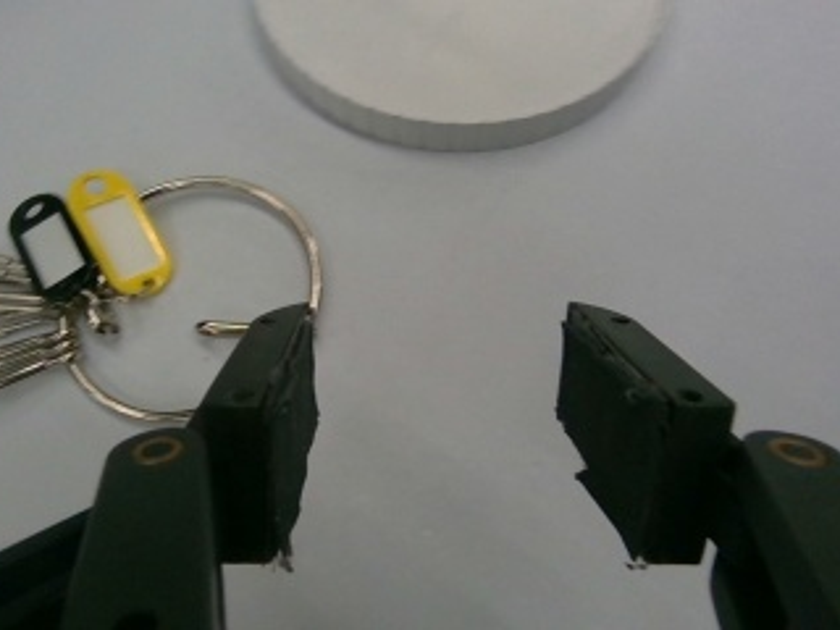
For this image, determine the depth of the yellow tag. Round it.
20 centimeters
Edge to edge, how wide is the yellow tag? Round it.
2 centimeters
